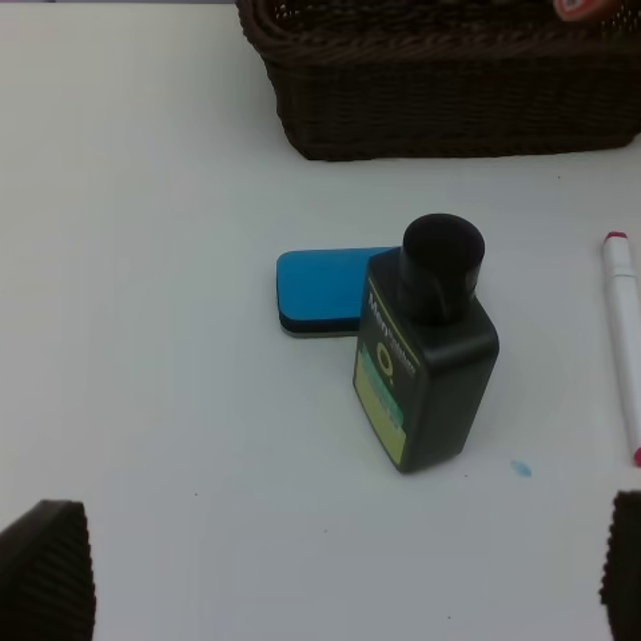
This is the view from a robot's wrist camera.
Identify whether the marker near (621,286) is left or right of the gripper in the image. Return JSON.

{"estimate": "right"}

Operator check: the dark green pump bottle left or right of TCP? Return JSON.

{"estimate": "right"}

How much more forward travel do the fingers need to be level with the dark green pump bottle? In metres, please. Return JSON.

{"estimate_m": 0.194}

